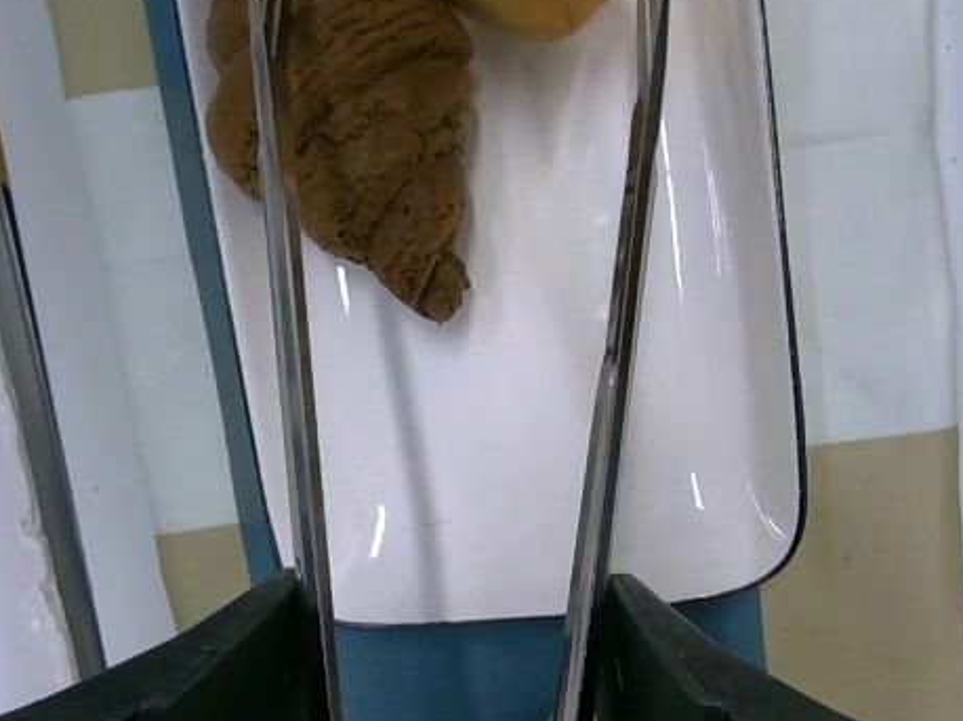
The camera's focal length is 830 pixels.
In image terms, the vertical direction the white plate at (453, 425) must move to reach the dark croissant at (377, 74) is up.
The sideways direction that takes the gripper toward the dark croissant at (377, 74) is left.
